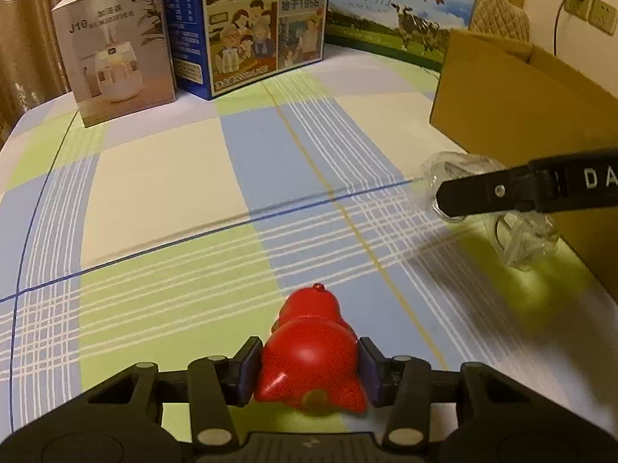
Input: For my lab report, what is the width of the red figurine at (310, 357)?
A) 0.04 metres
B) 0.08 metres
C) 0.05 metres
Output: A)
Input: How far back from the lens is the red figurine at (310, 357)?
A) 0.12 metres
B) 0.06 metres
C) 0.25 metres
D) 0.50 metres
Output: A)
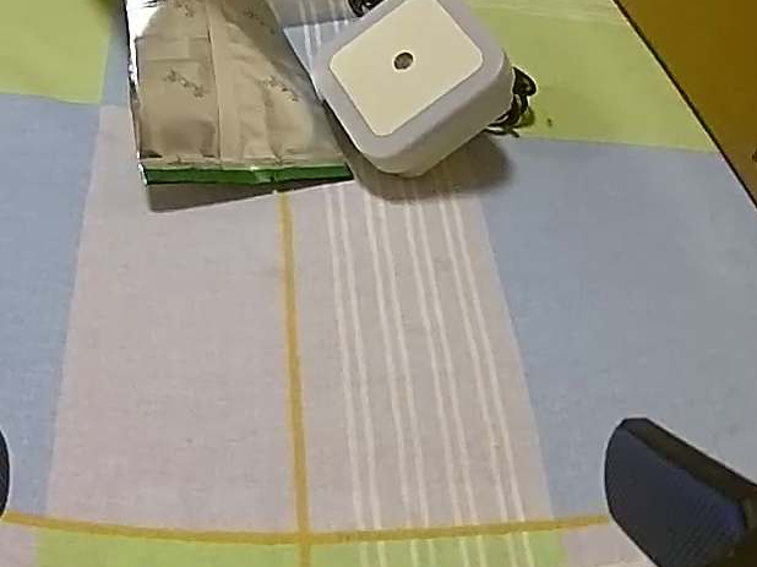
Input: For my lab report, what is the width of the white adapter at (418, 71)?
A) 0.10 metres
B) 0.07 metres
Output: B)
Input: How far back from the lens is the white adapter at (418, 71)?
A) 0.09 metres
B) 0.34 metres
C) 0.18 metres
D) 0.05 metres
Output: B)
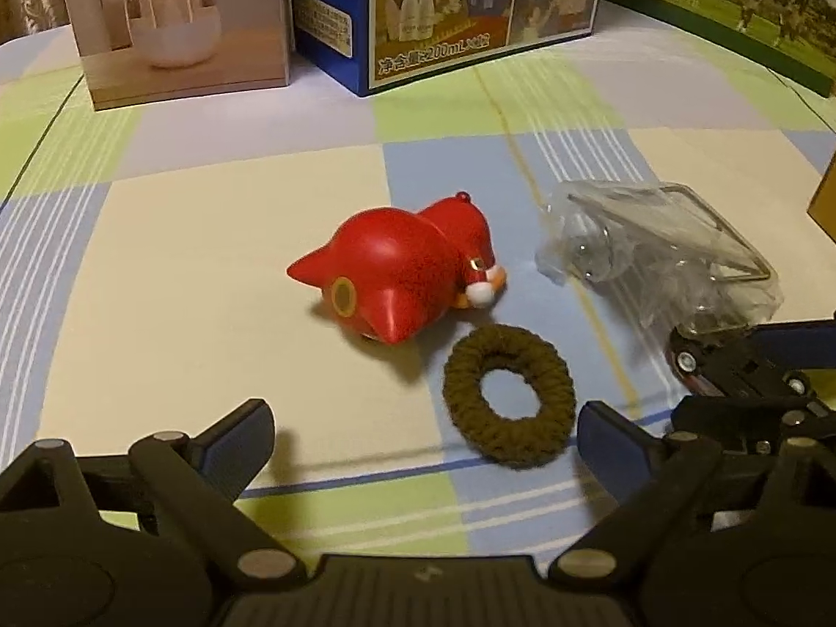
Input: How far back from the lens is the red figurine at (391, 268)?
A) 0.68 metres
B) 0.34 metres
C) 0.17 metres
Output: C)
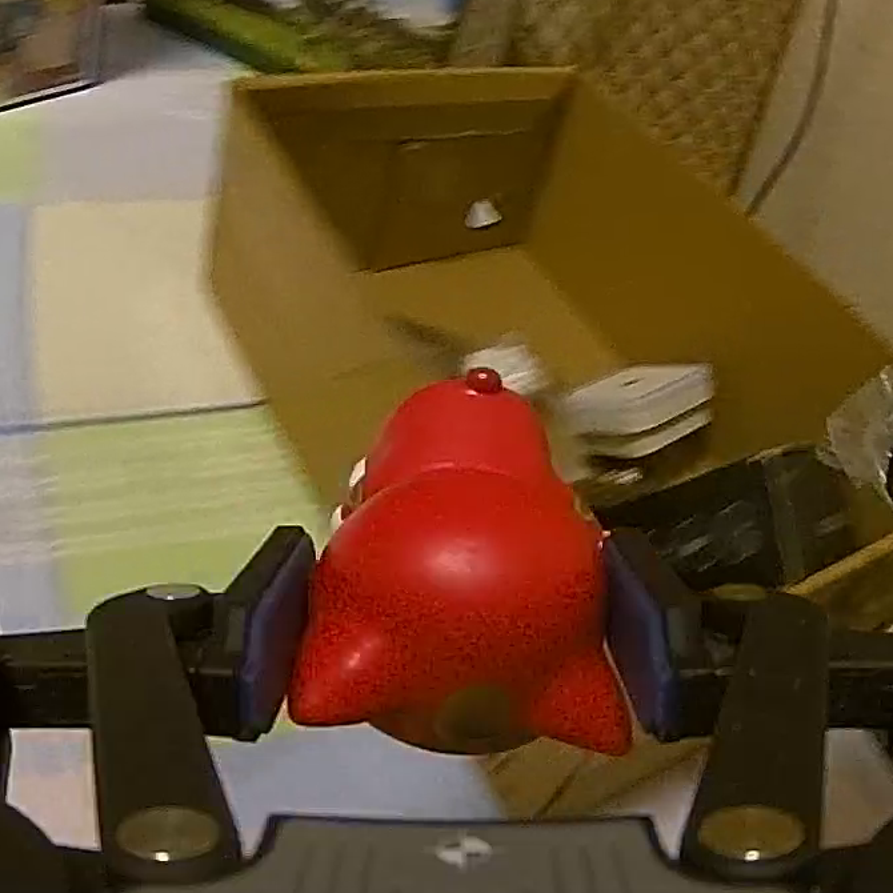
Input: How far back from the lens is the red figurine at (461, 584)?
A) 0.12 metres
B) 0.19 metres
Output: A)
